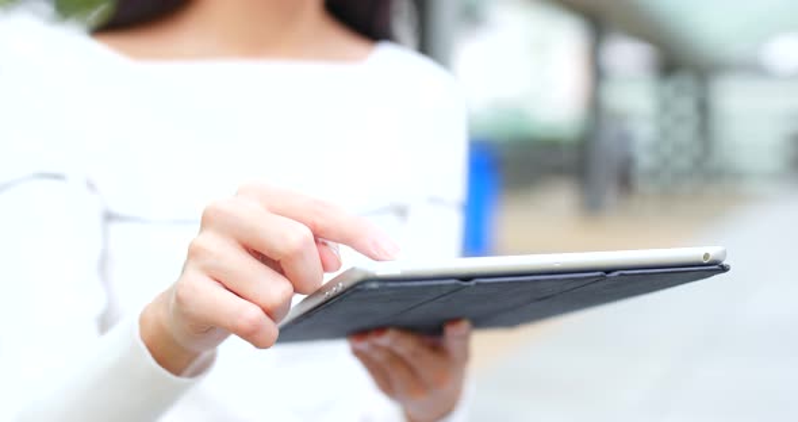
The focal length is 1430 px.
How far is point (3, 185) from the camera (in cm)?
88.0
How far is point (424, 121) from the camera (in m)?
1.05
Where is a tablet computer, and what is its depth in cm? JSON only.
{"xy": [488, 291], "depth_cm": 70.7}
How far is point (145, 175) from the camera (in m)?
0.95
